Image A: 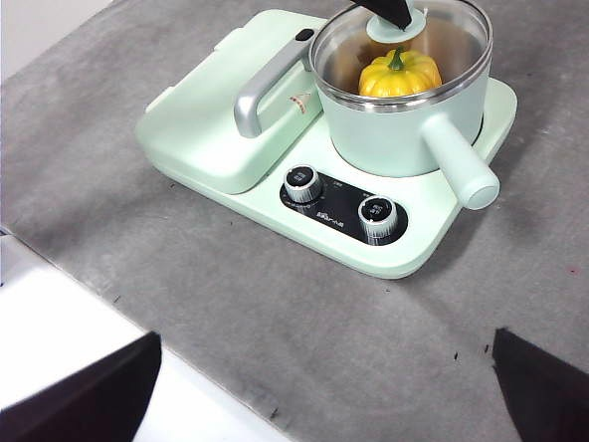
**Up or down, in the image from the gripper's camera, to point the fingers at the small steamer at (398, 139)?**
Up

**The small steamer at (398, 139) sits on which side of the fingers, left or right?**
Right

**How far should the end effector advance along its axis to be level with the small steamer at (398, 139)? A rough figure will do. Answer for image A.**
28 centimetres

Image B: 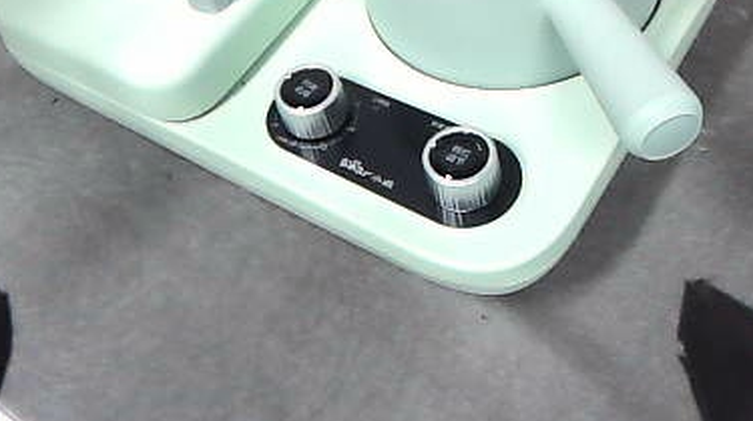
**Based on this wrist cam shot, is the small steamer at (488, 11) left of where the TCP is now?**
No

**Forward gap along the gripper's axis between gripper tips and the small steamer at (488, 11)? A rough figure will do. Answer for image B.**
28 centimetres

